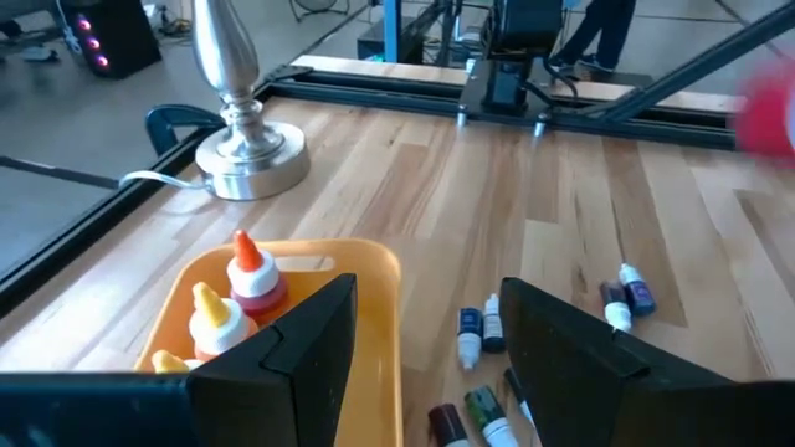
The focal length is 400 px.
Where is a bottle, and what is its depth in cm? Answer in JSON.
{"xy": [490, 345], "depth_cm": 29.6}
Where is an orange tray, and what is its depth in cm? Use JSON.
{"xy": [370, 420], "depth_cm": 26.4}
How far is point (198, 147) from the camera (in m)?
0.517
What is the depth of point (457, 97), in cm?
61.4
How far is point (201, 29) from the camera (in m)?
0.375
